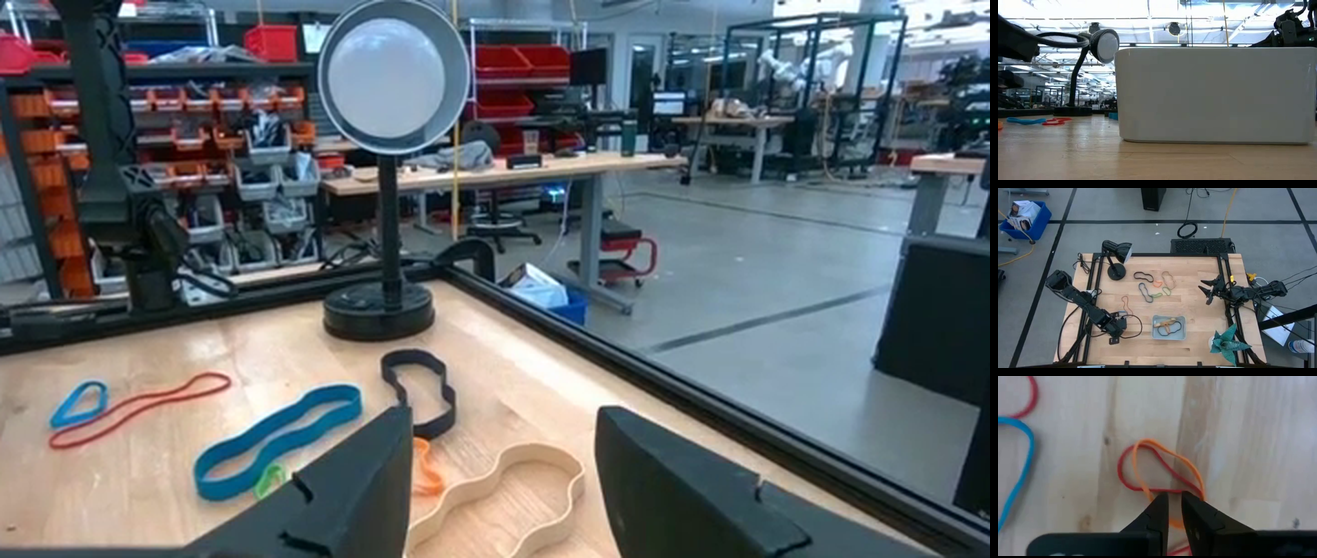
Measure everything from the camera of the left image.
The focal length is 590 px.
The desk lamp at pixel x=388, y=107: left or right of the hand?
left

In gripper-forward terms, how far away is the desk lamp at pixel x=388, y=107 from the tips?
42.6 centimeters

